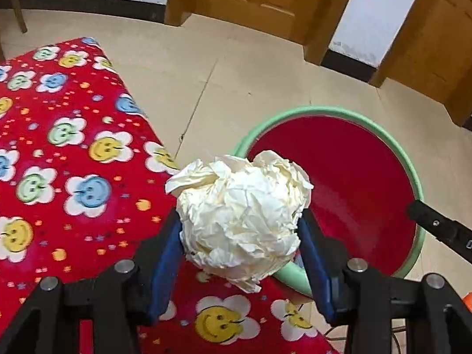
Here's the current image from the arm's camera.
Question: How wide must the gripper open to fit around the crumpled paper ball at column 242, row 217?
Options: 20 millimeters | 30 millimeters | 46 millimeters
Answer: 46 millimeters

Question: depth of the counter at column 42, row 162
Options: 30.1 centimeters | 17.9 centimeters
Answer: 17.9 centimeters

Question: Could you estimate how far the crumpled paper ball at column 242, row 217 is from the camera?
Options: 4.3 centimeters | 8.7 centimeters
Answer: 8.7 centimeters

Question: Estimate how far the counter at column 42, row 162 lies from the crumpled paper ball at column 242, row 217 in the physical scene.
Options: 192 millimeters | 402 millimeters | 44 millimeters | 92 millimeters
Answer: 192 millimeters

